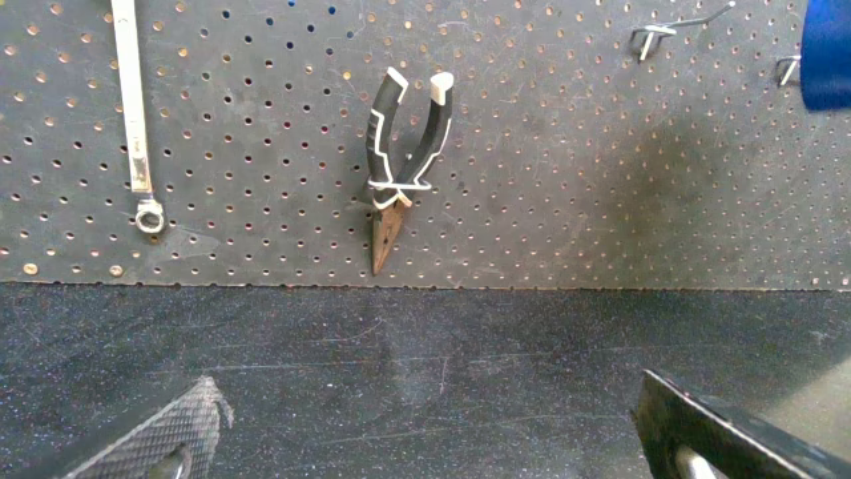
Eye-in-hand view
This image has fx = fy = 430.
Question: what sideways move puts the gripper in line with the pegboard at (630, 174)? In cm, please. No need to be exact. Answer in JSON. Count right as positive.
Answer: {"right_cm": 17}

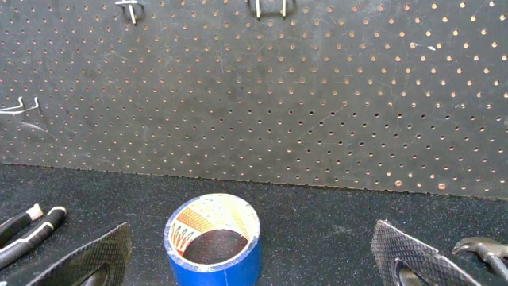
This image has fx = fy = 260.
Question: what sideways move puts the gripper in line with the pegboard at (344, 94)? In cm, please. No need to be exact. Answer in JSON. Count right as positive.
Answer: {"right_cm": 10}

